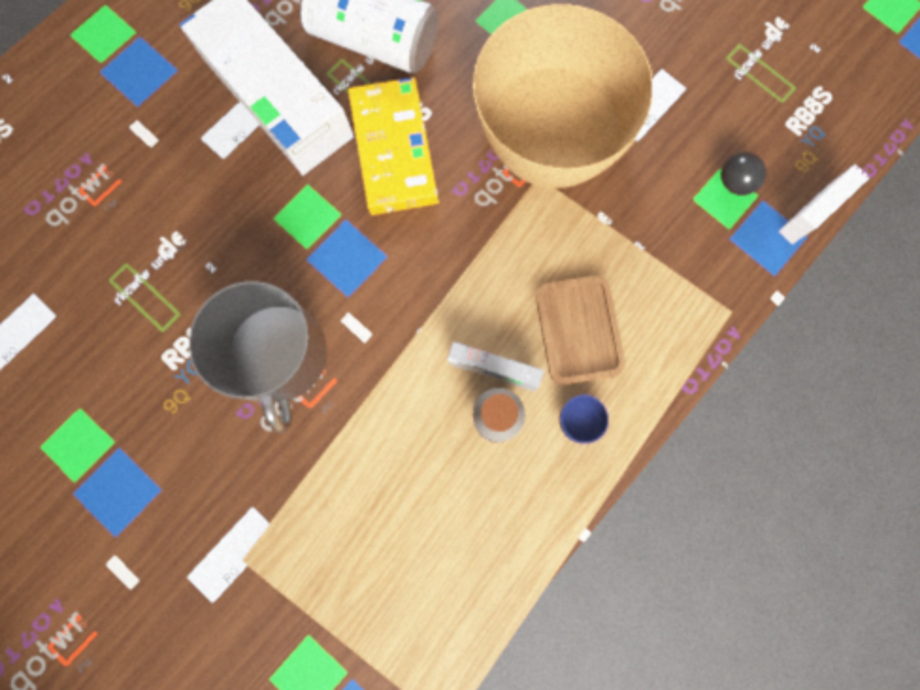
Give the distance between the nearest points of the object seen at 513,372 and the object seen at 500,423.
0.012 m.
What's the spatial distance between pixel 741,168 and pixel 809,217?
0.077 m.
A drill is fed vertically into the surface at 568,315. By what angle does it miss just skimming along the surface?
90 deg.
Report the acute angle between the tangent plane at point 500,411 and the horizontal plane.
0 deg.
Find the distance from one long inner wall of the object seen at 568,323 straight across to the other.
0.059 m.
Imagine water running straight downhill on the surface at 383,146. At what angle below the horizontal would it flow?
0 deg.
